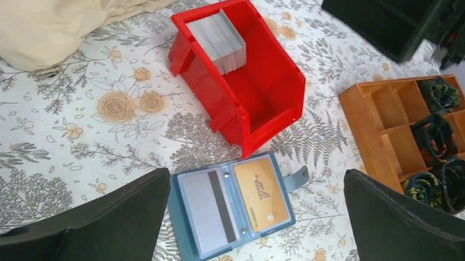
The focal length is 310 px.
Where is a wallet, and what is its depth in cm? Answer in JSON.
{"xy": [230, 206], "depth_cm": 36.8}
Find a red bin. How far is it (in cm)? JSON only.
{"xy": [250, 98], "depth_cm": 44.8}
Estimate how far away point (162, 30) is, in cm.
41.6
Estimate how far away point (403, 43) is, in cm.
18.8
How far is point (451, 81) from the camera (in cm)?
68.6
